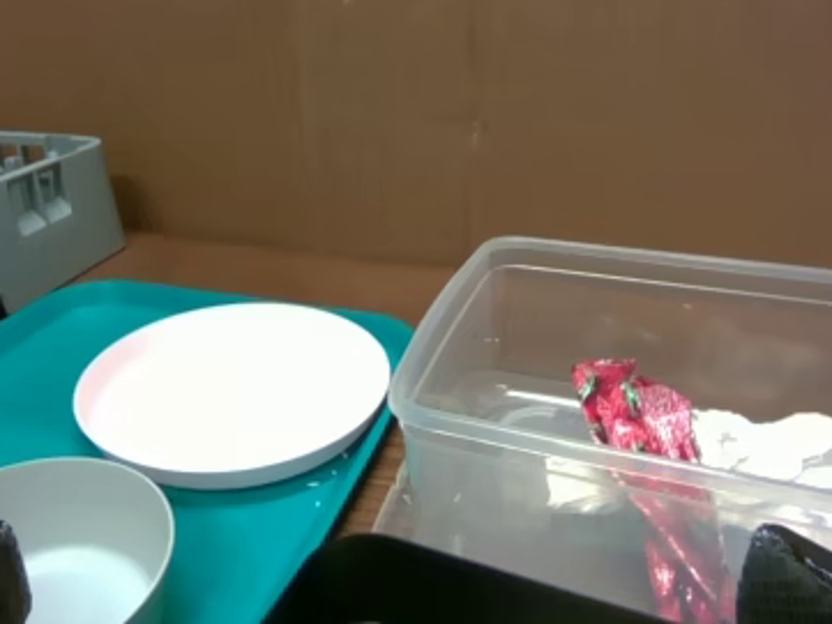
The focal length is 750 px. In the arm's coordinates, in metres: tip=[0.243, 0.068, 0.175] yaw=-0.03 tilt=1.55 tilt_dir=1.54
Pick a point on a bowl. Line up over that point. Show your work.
Bowl: at (86, 510)
Going straight down, the gripper lands: below the image
Offset right in the image ~ -0.134 m
Offset up in the image ~ 0.185 m
Image right, in the arm's axes = (cos(yaw), sin(yaw)) = (cos(-0.03), sin(-0.03)) = (1.000, -0.030)
Image up, in the arm's axes = (-sin(yaw), cos(yaw)) = (0.030, 1.000)
Move = offset right * image right + offset up * image up = -0.134 * (1.000, -0.030) + 0.185 * (0.030, 1.000) = (-0.128, 0.189) m
Goal = tip + move = (0.243, 0.068) + (-0.128, 0.189) = (0.115, 0.257) m
Length of the move = sqrt((-0.128)**2 + 0.189**2) = 0.228 m
Lined up before moving (within 0.02 m)? 0.228 >= 0.02, so no
